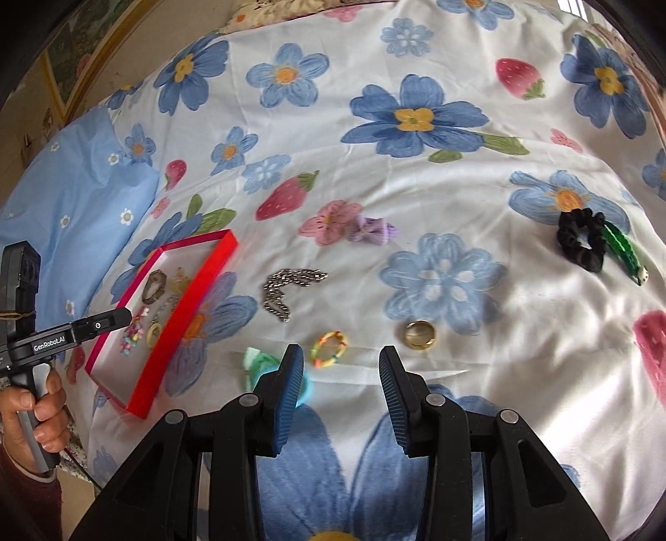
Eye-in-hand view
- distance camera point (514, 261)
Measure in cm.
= 18.5
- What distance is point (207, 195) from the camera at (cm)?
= 50.1
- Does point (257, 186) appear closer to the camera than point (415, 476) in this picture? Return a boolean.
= false
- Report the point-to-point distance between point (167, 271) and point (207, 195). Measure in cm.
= 21.3
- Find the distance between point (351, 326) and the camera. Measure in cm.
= 20.1
